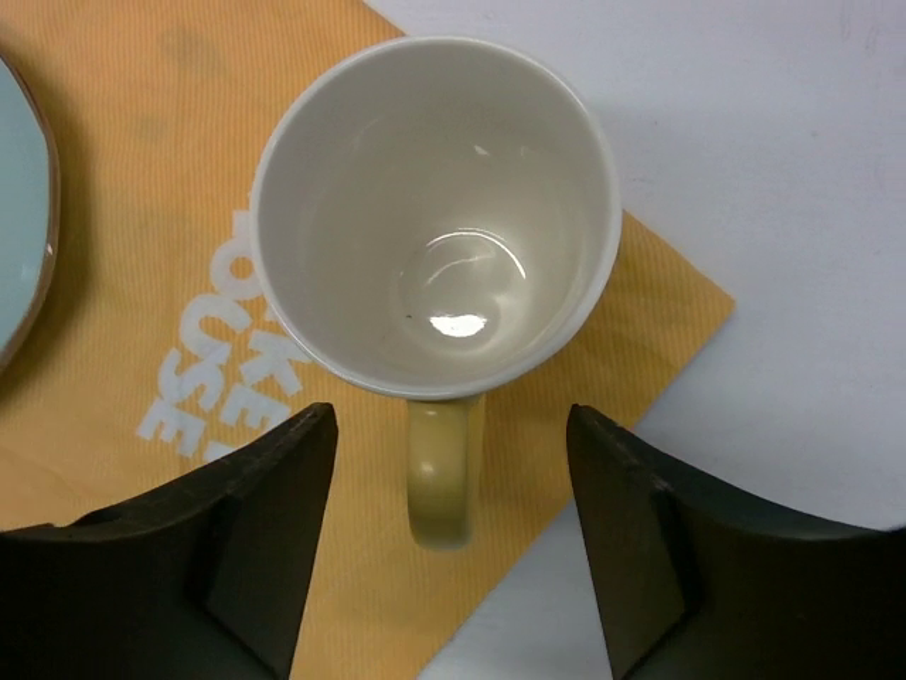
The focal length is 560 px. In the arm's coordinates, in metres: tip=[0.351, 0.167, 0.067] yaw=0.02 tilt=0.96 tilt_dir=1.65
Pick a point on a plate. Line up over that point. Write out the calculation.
Plate: pixel (30, 184)
Going straight down, the gripper lands at: (448, 415)
Error right in the picture: about -0.174 m
Error up in the picture: about 0.091 m
Picture right, in the arm's axes = (cos(yaw), sin(yaw)) = (cos(0.02), sin(0.02)) = (1.000, 0.020)
Picture up, in the arm's axes = (-sin(yaw), cos(yaw)) = (-0.020, 1.000)
Move = error right * picture right + error up * picture up = -0.174 * (1.000, 0.020) + 0.091 * (-0.020, 1.000) = (-0.176, 0.088) m
Target = tip + move = (0.351, 0.167) + (-0.176, 0.088) = (0.175, 0.255) m
Distance to move = sqrt((-0.176)^2 + 0.088^2) = 0.197 m
Already lined up (within 0.02 m)? 0.197 >= 0.02, so no
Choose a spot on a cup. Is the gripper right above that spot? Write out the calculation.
Cup: pixel (435, 201)
Going straight down, the gripper lands at: (448, 415)
Error right in the picture: about -0.008 m
Error up in the picture: about 0.069 m
Picture right, in the arm's axes = (cos(yaw), sin(yaw)) = (cos(0.02), sin(0.02)) = (1.000, 0.020)
Picture up, in the arm's axes = (-sin(yaw), cos(yaw)) = (-0.020, 1.000)
Move = error right * picture right + error up * picture up = -0.008 * (1.000, 0.020) + 0.069 * (-0.020, 1.000) = (-0.009, 0.069) m
Target = tip + move = (0.351, 0.167) + (-0.009, 0.069) = (0.342, 0.236) m
Distance to move = sqrt((-0.009)^2 + 0.069^2) = 0.070 m
Lined up (within 0.02 m)? 0.070 >= 0.02, so no
